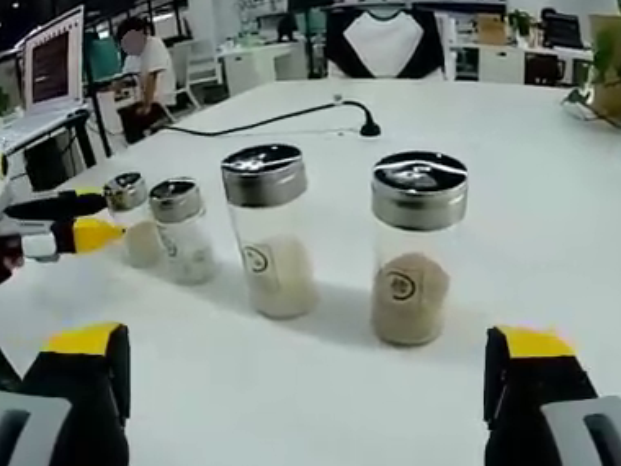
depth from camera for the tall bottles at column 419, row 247 roughly 175 mm
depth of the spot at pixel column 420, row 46 roughly 1134 mm
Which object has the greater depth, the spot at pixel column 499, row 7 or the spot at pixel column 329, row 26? the spot at pixel column 499, row 7
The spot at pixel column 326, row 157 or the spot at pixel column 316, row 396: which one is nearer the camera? the spot at pixel column 316, row 396
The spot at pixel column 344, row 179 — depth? roughly 449 mm
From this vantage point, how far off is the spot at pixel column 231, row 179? roughly 206 mm
